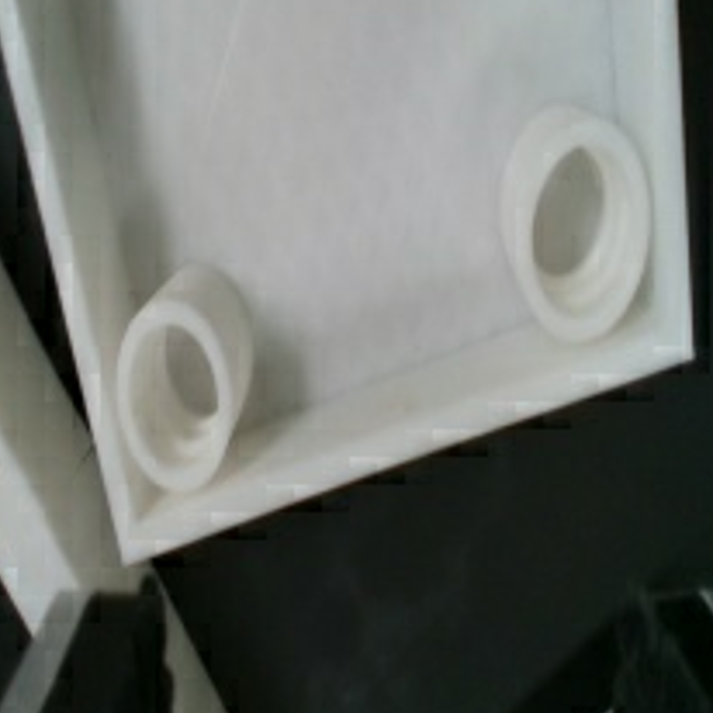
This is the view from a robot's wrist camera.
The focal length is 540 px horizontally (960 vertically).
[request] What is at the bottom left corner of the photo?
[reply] It looks like part of a dark gripper finger.
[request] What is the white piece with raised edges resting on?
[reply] A dark surface
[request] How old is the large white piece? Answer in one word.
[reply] Unknown
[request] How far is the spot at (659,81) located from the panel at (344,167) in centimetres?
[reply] 8.4
